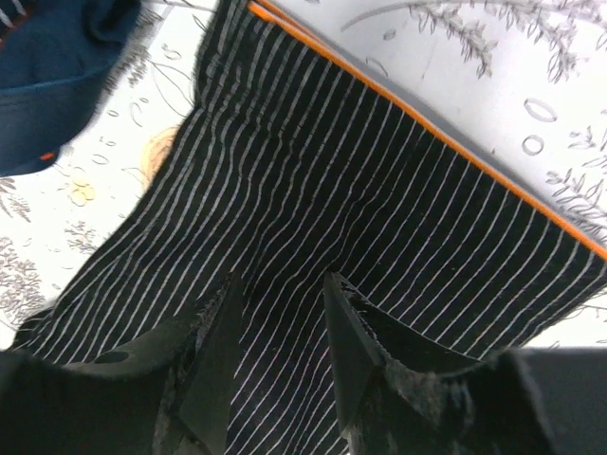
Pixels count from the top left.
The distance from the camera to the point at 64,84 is 5.5 in.
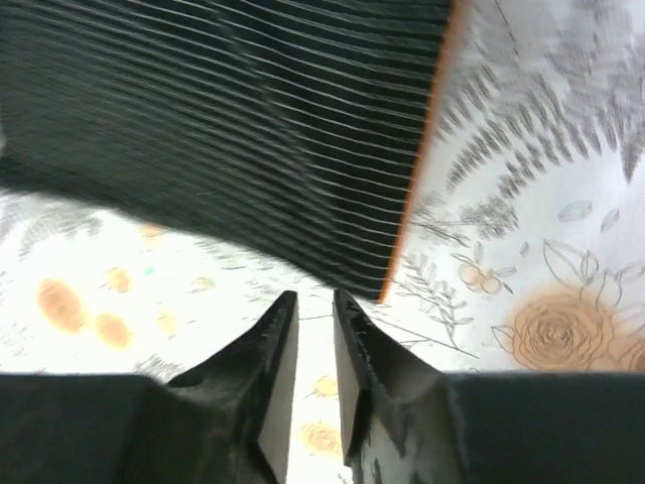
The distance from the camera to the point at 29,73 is 9.1 in.
